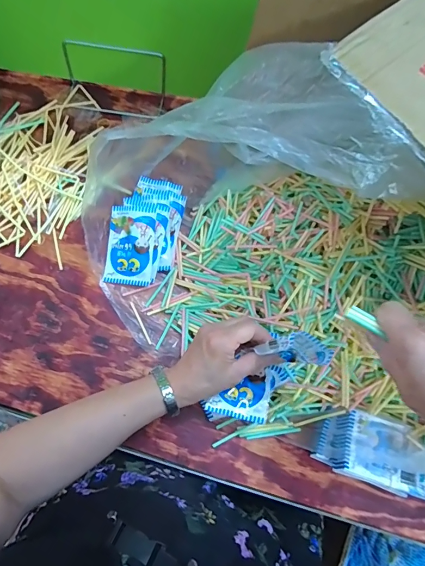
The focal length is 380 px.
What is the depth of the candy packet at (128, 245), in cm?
50.9
